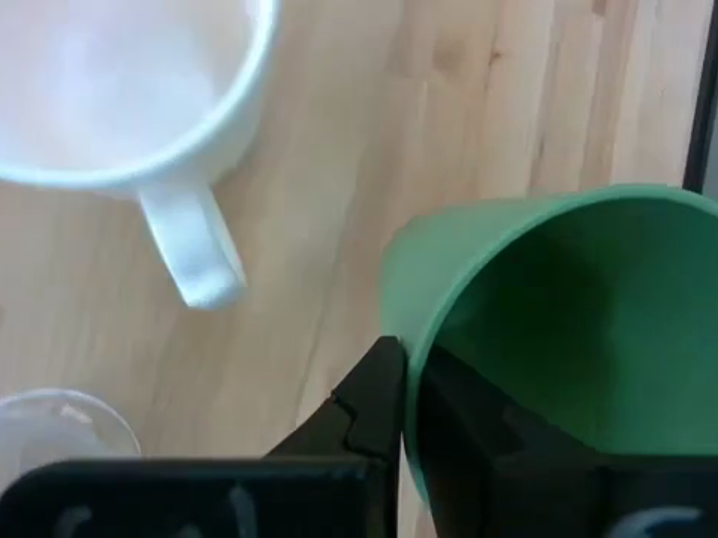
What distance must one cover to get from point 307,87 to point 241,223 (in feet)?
0.237

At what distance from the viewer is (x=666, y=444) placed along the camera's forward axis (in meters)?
0.126

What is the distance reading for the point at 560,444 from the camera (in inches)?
2.38

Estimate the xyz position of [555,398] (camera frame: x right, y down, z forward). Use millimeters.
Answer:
(66, 44, 162)

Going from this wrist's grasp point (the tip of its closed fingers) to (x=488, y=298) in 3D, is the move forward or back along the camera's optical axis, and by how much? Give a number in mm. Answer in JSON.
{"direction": "forward", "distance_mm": 83}

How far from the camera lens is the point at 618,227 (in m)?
0.139

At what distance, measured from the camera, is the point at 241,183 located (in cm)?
22.4

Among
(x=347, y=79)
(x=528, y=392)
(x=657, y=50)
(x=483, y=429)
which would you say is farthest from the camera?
(x=657, y=50)

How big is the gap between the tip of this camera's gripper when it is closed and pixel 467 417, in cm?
4.2

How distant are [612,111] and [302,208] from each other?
278 mm

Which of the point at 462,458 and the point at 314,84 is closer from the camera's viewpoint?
the point at 462,458

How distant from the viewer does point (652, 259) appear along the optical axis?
136mm

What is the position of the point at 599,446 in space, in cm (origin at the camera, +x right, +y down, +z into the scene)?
(7.0, 5.2, 14.0)

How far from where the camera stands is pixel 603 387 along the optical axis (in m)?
0.151

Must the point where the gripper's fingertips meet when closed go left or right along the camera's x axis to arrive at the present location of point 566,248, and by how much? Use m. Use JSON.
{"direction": "right", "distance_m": 0.059}

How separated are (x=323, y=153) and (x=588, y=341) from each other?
0.470ft

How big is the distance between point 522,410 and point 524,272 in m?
0.117

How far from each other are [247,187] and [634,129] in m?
0.316

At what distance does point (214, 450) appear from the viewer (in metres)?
0.235

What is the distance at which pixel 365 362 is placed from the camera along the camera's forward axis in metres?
0.090

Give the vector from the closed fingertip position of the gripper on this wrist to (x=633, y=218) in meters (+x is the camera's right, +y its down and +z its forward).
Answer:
(0.065, -0.034, 0.023)

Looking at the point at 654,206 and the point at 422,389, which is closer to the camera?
the point at 422,389

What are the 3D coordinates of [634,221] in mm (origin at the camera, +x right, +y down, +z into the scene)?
(76, -13, 132)

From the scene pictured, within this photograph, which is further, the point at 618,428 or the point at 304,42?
the point at 304,42

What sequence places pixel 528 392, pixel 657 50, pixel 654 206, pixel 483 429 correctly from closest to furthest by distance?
pixel 483 429
pixel 654 206
pixel 528 392
pixel 657 50

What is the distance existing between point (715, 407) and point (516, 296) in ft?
0.241

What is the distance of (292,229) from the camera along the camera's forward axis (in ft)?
0.756
